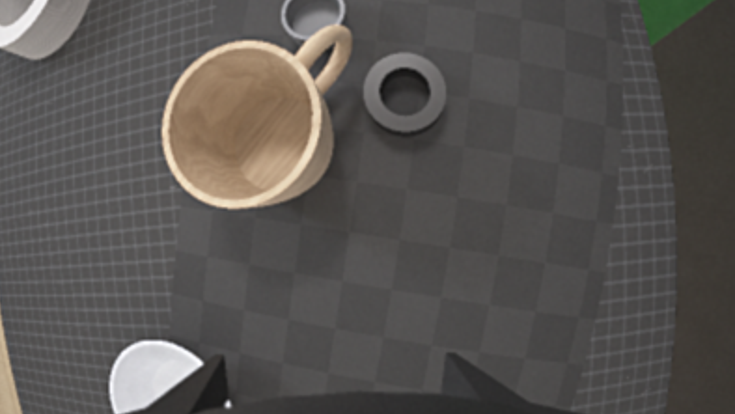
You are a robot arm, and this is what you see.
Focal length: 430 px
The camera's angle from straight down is 6 deg.
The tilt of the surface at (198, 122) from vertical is 5 deg.
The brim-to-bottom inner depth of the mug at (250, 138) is 7.6 cm.
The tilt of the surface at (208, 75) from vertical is 2 deg.
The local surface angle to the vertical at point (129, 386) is 35 deg.
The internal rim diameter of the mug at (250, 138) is 8.0 cm.
